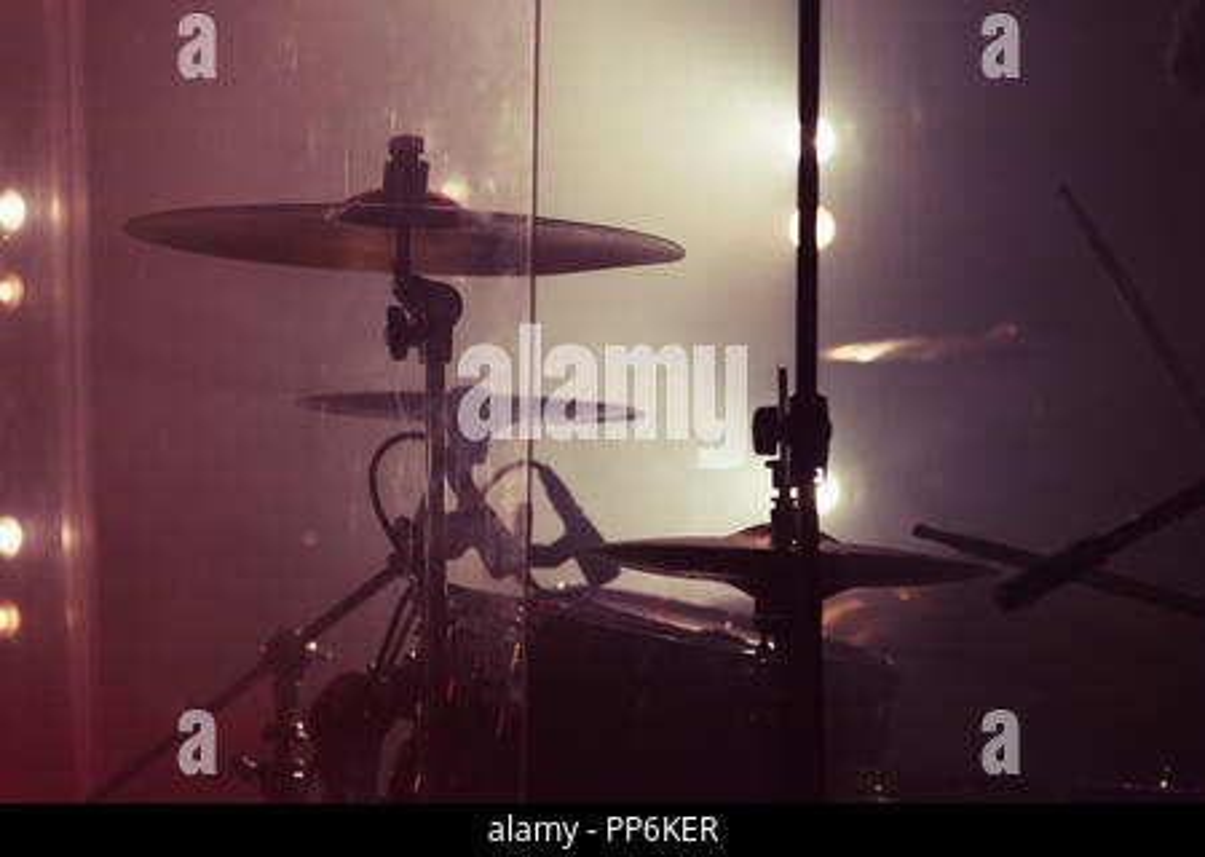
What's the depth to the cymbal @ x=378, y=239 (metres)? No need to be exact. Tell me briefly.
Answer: Maybe 1.3 meters.
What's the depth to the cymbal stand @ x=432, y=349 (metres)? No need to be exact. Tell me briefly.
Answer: Maybe 1.3 meters.
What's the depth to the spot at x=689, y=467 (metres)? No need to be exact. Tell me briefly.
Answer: Maybe 1.7 meters.
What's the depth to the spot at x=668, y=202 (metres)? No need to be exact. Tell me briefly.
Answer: Maybe 1.7 meters.
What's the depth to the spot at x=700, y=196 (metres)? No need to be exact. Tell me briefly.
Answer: Maybe 1.7 meters.
